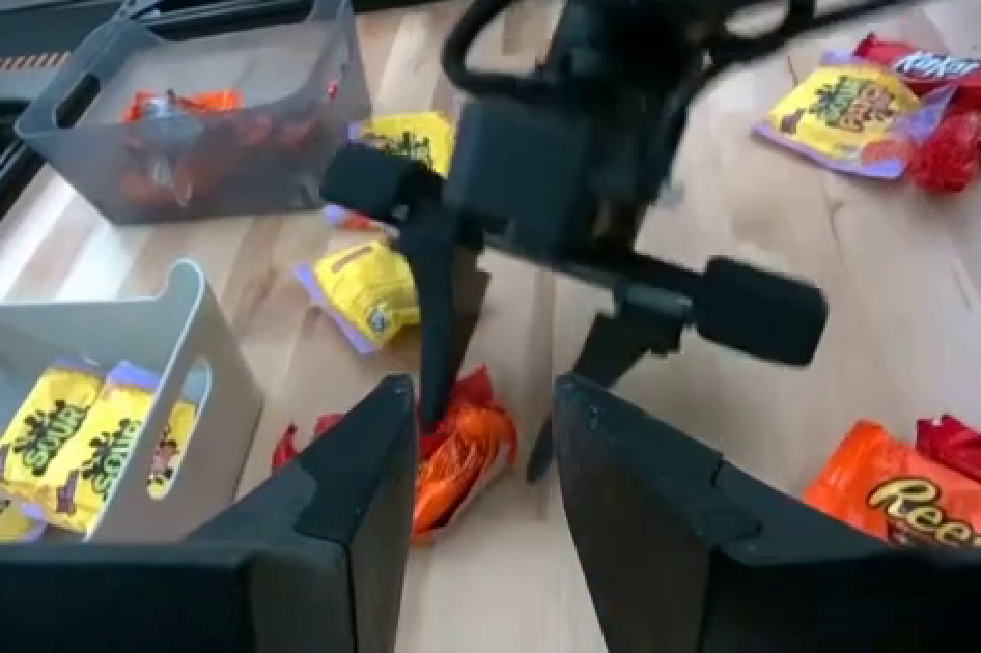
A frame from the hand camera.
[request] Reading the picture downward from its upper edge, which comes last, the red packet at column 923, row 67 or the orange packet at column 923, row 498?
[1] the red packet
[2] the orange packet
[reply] 2
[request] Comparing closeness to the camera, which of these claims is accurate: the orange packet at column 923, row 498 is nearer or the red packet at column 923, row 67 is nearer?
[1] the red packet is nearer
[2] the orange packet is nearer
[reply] 2
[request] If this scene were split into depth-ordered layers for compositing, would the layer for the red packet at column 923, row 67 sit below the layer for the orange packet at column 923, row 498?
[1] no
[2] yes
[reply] 2
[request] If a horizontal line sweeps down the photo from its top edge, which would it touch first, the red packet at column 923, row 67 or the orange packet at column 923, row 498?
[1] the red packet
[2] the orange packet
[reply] 1
